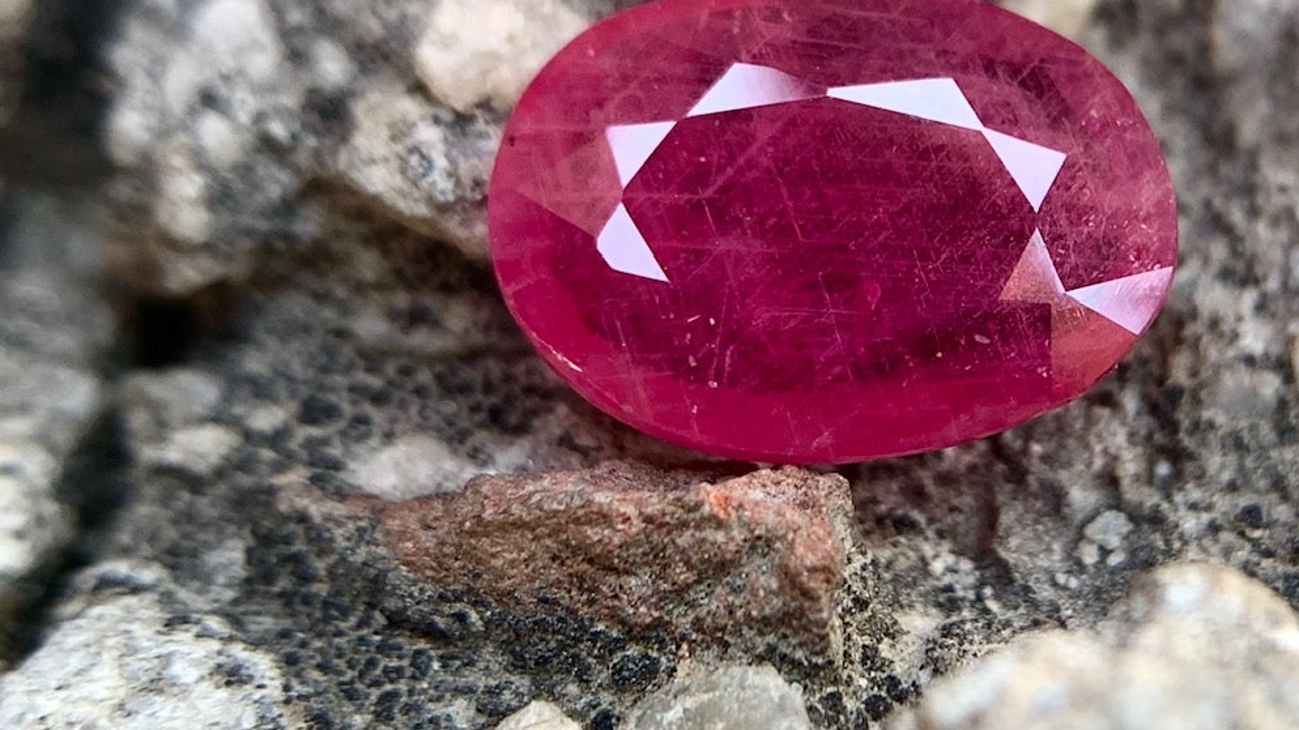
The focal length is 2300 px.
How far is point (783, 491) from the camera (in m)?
0.04
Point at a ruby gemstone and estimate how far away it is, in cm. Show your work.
Location: (830, 221)
Opposite edges: (489, 210), (1176, 231)
Apparent size = √((1176 - 489)² + (231 - 210)²) = 687 px
Physical size ≈ 1.2 cm
Depth = focal length · physical size / apparent size = 2300 · 1.2 / 687 = 4.0 cm
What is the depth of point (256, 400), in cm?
4.4
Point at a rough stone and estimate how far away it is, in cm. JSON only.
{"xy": [643, 549], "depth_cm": 4.0}
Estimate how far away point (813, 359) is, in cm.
4.0
